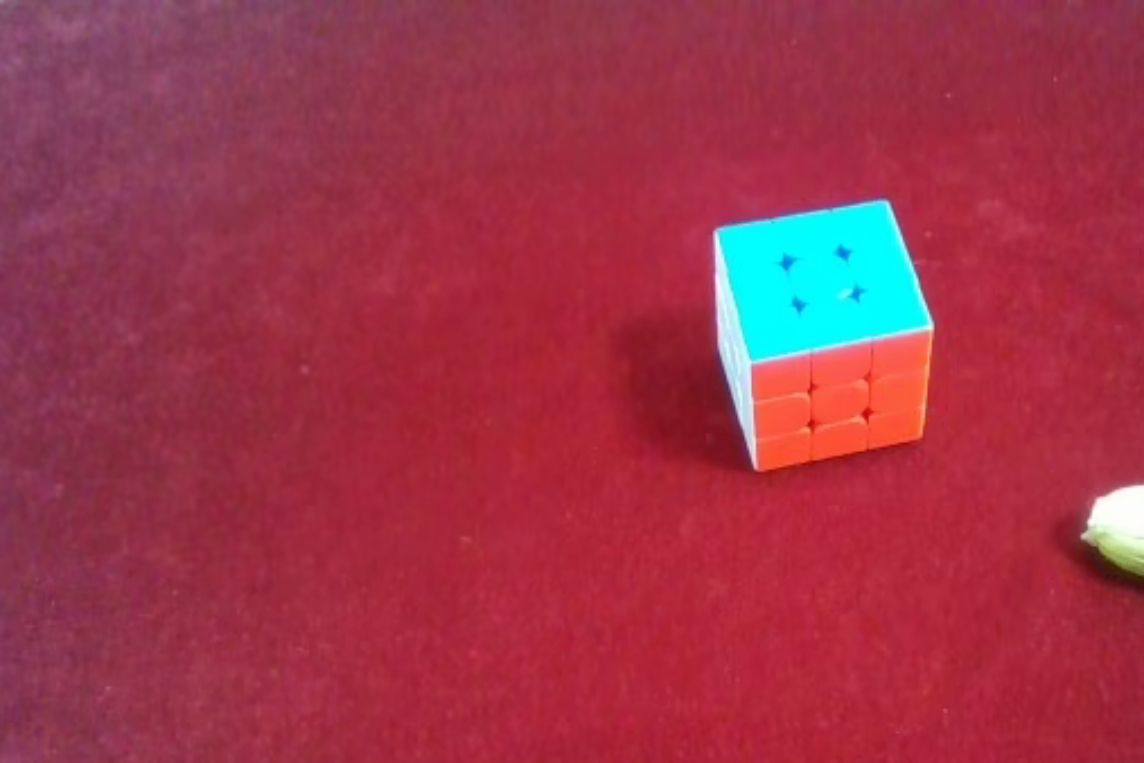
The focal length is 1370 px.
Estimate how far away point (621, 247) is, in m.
0.503
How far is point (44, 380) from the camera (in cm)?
47.9
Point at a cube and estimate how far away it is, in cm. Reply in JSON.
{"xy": [824, 321], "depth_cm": 40.4}
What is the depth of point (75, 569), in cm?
43.5
